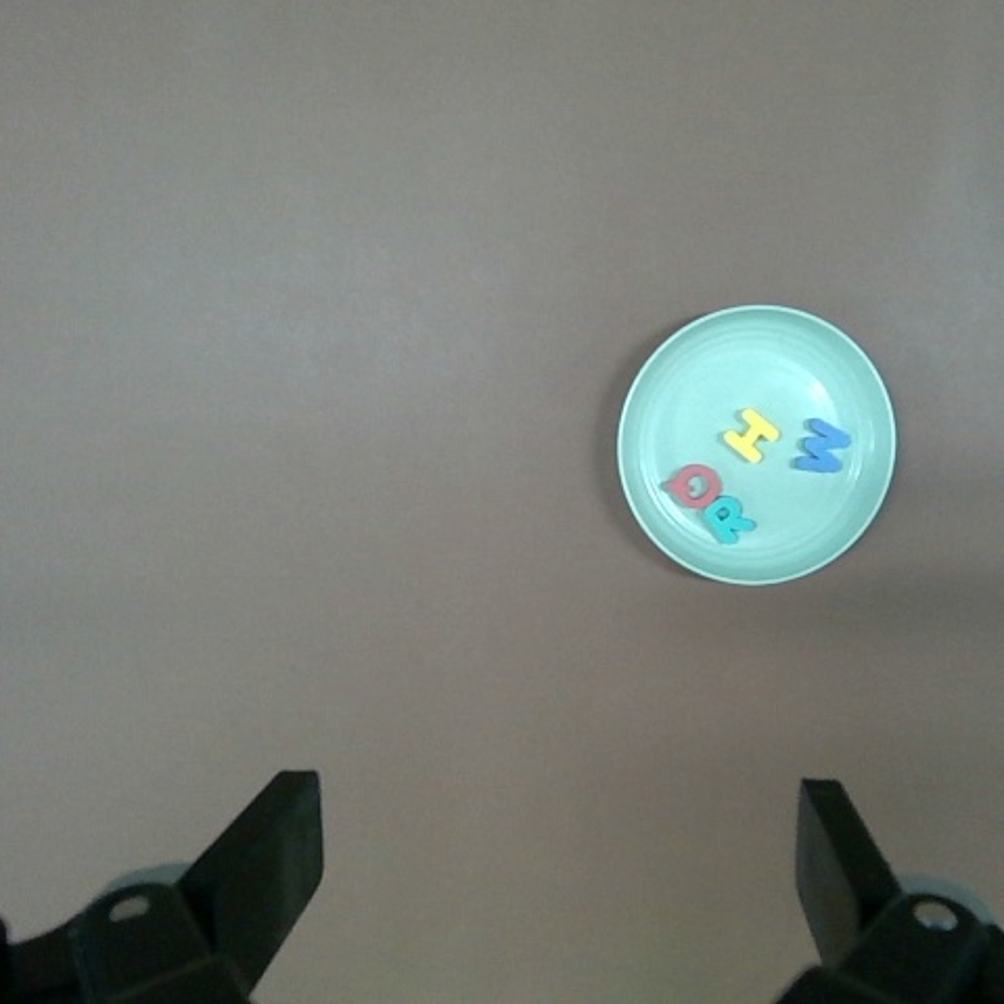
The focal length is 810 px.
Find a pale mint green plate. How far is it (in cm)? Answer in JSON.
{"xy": [777, 360], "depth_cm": 58.9}
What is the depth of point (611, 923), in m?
0.658
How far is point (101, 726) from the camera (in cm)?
62.2
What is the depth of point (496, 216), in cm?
57.3
